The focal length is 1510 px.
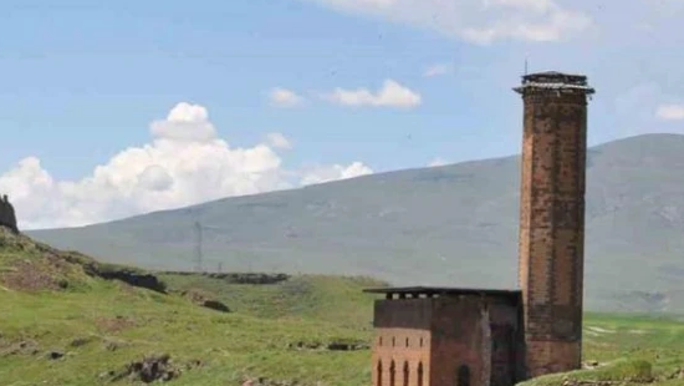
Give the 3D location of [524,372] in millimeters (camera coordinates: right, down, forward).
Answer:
(7364, 7264, 60852)

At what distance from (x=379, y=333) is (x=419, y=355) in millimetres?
4086

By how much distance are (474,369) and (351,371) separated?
1941cm

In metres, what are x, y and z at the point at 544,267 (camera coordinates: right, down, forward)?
(8.26, 3.03, 61.61)

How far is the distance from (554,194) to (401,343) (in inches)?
342

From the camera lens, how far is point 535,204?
202 ft

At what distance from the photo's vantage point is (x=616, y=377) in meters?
49.4

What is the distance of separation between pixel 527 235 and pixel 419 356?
6998mm

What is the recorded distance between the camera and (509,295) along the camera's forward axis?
201ft

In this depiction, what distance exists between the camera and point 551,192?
6155 cm

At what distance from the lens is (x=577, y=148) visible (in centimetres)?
6196

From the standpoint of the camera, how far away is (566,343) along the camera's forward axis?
61203 mm

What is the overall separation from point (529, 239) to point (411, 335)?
6.38 m

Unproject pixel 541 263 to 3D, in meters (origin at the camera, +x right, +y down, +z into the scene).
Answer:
(8.16, 2.87, 61.59)

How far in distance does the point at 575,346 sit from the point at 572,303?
5.83 ft

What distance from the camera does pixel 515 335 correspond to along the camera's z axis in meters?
61.6

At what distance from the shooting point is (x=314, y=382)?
254 feet

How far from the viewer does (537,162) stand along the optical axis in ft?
202
